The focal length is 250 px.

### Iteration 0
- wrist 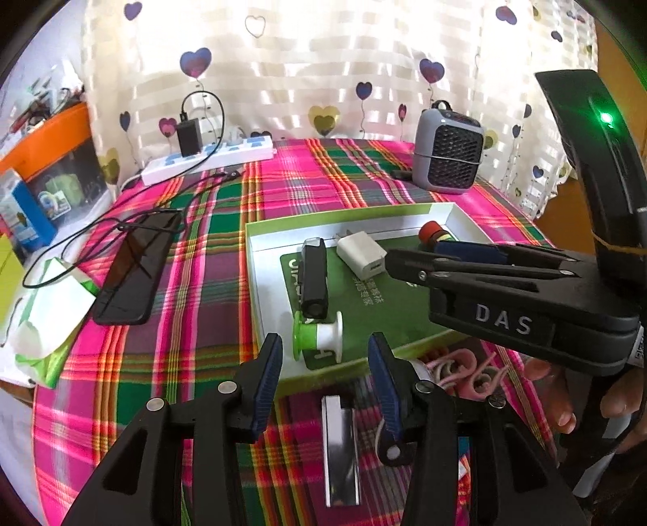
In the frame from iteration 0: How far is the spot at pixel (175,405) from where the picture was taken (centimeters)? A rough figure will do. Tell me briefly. Somewhere near 7 centimetres.
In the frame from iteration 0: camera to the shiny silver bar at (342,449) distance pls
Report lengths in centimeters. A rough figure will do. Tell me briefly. The camera is 12 centimetres from the shiny silver bar at (342,449).

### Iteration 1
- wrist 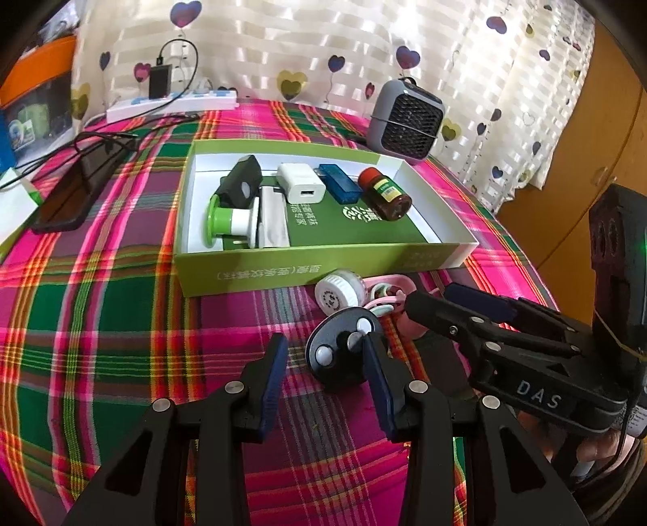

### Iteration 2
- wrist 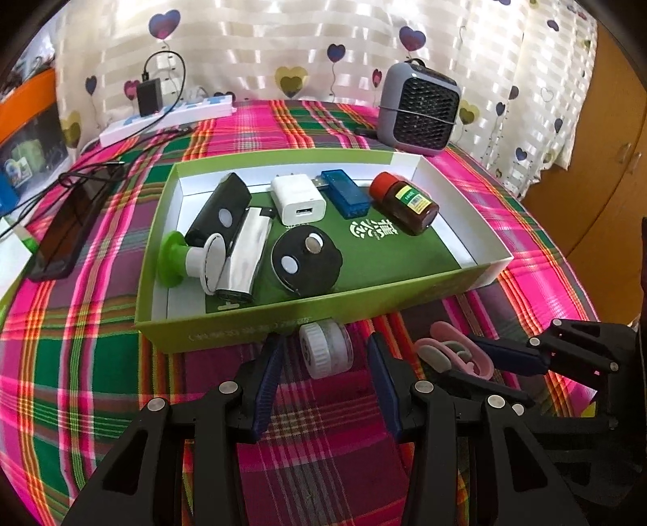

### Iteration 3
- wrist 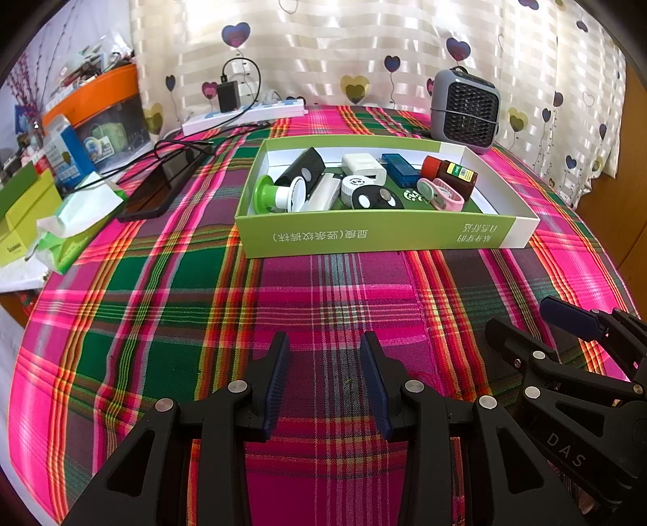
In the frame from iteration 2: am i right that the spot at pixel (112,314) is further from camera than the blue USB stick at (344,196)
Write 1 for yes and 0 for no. 0
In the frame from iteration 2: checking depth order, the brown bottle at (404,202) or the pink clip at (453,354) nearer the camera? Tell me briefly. It's the pink clip.
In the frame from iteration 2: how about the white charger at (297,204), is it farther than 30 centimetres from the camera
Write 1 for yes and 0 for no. 0
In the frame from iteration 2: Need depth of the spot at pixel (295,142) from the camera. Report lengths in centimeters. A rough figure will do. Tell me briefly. It's about 28 centimetres away.
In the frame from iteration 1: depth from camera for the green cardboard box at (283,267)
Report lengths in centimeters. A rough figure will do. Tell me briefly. Maybe 13 centimetres.
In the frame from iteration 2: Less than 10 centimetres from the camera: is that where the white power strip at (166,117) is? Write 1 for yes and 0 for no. 0
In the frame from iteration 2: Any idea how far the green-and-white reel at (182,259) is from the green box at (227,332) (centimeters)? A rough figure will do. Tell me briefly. Estimated: 5 centimetres.
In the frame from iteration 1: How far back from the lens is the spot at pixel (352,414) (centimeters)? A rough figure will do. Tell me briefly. 11 centimetres, roughly.
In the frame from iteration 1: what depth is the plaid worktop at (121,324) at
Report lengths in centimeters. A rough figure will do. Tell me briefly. Its depth is about 10 centimetres.
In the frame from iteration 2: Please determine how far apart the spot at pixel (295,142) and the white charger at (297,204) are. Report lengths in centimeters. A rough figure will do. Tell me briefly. approx 16 centimetres
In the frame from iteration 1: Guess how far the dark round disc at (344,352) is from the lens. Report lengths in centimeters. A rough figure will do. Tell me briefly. 12 centimetres from the camera.
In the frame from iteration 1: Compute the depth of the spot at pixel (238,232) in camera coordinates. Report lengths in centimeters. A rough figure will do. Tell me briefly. The depth is 14 centimetres.
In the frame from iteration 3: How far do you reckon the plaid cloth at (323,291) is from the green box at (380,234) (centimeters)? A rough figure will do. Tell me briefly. Just about 5 centimetres.
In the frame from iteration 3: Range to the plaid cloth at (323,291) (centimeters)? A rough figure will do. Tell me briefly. It's roughly 15 centimetres from the lens.
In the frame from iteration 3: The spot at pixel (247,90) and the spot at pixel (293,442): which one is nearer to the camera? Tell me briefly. The spot at pixel (293,442) is the nearer one.
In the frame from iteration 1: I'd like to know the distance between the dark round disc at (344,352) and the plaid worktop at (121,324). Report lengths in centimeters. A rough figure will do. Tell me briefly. Close to 12 centimetres.
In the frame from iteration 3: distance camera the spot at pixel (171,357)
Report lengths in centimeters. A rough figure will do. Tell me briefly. Looks like 12 centimetres.
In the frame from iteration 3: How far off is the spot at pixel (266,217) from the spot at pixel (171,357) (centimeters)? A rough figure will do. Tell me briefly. Around 10 centimetres.
